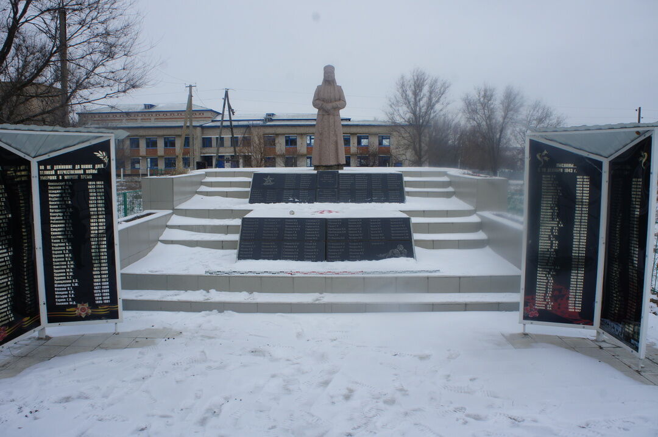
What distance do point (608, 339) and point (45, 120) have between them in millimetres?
12107

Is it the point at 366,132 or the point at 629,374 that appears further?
the point at 366,132

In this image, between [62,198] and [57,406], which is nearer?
[57,406]

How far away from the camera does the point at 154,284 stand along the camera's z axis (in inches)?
253

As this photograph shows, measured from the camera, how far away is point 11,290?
14.8 ft

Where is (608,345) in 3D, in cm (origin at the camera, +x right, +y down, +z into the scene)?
(304, 138, 483)

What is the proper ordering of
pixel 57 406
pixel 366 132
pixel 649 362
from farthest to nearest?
pixel 366 132, pixel 649 362, pixel 57 406

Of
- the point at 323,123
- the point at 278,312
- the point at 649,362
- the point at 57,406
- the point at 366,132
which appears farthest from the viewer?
the point at 366,132

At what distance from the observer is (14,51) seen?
10117 mm

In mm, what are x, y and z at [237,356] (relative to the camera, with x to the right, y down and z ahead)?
(-932, 1402, 4512)

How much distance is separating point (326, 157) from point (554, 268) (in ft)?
22.7

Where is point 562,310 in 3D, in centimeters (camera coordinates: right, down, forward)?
(255, 101, 485)

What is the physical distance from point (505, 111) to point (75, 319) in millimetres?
30517

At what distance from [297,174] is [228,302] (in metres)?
4.63

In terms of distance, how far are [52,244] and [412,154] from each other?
120 feet

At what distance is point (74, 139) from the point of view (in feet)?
15.8

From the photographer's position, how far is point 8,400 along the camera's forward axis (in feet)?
12.0

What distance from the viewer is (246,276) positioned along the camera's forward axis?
632 centimetres

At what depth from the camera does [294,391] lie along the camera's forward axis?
3.81 meters

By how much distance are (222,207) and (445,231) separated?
4323mm

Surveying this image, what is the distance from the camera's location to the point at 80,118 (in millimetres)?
12586

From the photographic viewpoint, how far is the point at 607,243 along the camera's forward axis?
4.70 m

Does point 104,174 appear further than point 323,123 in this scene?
No
